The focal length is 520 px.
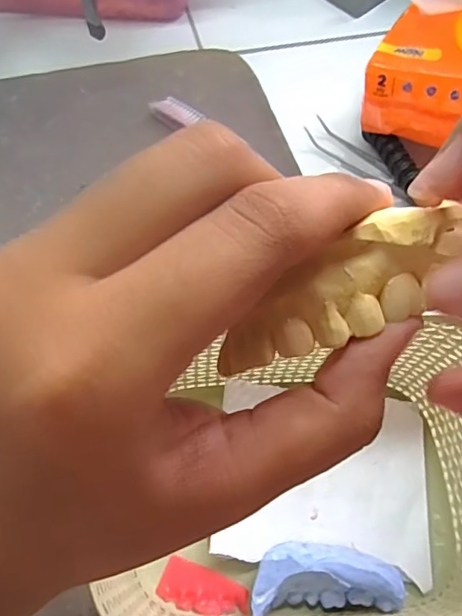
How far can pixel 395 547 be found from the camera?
0.817 feet

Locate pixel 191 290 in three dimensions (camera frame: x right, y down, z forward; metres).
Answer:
(-0.006, -0.003, 0.082)

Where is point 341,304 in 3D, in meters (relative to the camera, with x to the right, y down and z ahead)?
(0.023, -0.001, 0.108)

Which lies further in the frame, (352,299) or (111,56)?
(111,56)

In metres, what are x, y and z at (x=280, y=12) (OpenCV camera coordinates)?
(0.040, -0.239, 0.414)

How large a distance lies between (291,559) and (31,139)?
0.30 m

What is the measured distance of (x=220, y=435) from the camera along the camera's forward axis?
0.11 metres

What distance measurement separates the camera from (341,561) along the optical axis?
0.23 metres

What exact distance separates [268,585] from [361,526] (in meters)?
0.06

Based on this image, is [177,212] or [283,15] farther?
[283,15]

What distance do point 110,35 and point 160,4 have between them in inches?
1.83

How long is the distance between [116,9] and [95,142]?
12.7cm

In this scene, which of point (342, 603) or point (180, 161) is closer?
point (180, 161)

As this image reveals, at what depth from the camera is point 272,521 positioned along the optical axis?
0.25 metres

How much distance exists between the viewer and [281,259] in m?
0.09

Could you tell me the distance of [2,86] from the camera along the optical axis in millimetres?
359

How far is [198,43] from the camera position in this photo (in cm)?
40.0

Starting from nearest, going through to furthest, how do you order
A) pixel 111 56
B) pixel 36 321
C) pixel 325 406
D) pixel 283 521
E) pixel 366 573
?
pixel 36 321 < pixel 325 406 < pixel 366 573 < pixel 283 521 < pixel 111 56

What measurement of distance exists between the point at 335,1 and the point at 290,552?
40.7 cm

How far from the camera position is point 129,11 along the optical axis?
39.8cm

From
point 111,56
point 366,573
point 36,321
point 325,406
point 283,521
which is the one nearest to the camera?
point 36,321

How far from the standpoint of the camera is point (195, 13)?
0.42 meters

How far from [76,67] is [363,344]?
0.36 m
